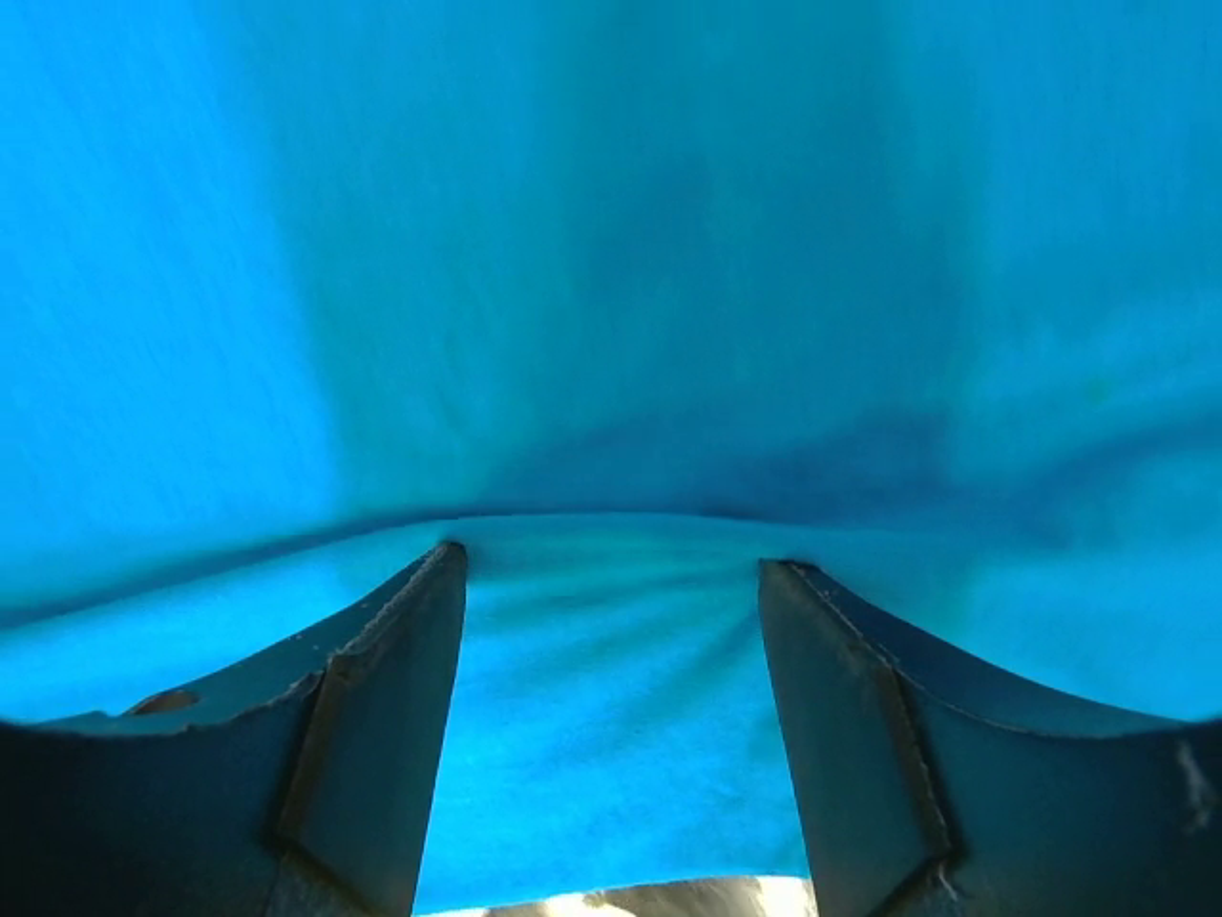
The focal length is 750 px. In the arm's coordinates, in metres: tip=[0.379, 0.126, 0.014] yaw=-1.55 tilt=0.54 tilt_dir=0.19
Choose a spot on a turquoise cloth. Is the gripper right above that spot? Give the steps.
Turquoise cloth: at (634, 297)
Going straight down, the gripper lands at: (609, 564)
Gap right in the picture ≈ 0.005 m
Gap up in the picture ≈ 0.052 m
Picture right, in the arm's axes = (cos(yaw), sin(yaw)) = (cos(-1.55), sin(-1.55)) = (0.021, -1.000)
Picture up, in the arm's axes = (-sin(yaw), cos(yaw)) = (1.000, 0.021)
Move = gap right × picture right + gap up × picture up = 0.005 × (0.021, -1.000) + 0.052 × (1.000, 0.021) = (0.052, -0.004) m
Target = tip + move = (0.379, 0.126) + (0.052, -0.004) = (0.431, 0.122) m
Distance to move = √(0.052² + (-0.004)²) = 0.052 m
Lined up (within 0.02 m)? 0.052 ≥ 0.02, so no
